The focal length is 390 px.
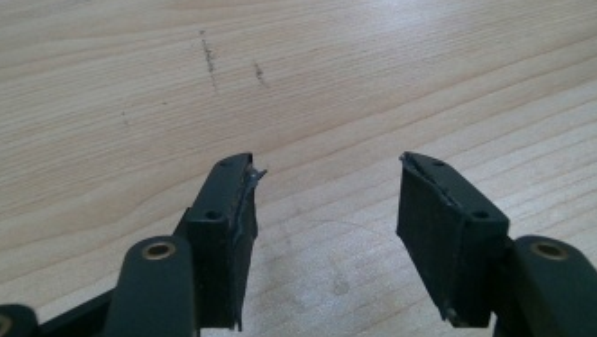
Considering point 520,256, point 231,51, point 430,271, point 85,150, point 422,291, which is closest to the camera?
point 520,256

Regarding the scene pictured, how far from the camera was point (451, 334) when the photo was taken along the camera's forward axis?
126 millimetres

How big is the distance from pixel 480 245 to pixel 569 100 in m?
0.133

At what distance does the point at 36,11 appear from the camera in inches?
8.15

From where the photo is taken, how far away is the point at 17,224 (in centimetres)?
14.8

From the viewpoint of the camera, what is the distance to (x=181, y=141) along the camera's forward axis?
16.4 cm

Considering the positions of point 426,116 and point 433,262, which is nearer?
point 433,262

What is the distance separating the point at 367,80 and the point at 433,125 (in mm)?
36

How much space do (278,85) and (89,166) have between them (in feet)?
0.288

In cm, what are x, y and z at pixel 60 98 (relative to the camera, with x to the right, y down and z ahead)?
(-11.1, -3.3, 17.7)

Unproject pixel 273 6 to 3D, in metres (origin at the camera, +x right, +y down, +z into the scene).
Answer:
(-0.013, -0.085, 0.202)

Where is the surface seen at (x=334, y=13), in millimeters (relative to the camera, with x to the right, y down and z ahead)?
(18, -79, 198)

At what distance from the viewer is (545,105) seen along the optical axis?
16.7 centimetres

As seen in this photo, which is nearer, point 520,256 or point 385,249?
point 520,256

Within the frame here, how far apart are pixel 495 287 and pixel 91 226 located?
13.7cm

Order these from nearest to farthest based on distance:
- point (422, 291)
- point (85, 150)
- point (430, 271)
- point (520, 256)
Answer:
point (520, 256)
point (430, 271)
point (422, 291)
point (85, 150)

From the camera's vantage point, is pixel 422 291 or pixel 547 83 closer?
pixel 422 291

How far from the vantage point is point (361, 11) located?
0.198 m

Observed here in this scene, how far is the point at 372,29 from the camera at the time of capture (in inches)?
7.54

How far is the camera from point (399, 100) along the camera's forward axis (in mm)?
171

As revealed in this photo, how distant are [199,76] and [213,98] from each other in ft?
0.051

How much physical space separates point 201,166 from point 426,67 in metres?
0.110

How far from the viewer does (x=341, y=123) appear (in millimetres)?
166
